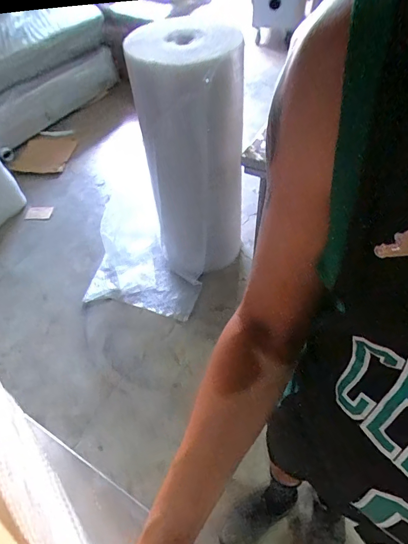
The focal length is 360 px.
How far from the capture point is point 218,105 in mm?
1174

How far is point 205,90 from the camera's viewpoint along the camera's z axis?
1052 millimetres

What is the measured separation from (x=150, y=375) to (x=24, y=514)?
44.52 inches

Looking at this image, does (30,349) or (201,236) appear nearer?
(201,236)

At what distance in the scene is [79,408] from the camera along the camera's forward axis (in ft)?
5.068

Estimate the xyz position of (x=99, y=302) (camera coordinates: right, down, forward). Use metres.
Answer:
(-0.521, 0.152, 1.811)

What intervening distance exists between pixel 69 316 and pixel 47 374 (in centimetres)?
28.6

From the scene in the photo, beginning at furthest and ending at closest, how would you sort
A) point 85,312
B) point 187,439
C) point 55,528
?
point 85,312 → point 55,528 → point 187,439

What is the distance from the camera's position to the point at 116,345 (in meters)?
1.644

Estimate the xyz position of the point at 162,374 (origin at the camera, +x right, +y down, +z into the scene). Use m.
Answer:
(-0.187, 0.460, 1.623)

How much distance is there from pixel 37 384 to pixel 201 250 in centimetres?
95.9

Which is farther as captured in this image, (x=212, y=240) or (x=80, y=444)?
(x=212, y=240)

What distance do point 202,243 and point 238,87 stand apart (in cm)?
65.2

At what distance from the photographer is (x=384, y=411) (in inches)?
12.13

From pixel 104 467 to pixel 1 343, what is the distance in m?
0.789

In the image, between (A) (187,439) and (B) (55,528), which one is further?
(B) (55,528)

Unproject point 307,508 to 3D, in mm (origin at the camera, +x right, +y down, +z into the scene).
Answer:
(360, 824, 1265)

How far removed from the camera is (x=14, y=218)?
2.245 metres

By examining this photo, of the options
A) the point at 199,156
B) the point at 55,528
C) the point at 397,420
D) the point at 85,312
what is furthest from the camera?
the point at 85,312

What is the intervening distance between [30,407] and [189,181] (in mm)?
1175

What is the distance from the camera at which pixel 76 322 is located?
1.737 metres

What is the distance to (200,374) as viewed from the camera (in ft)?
5.518

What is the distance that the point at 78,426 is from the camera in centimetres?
149.8
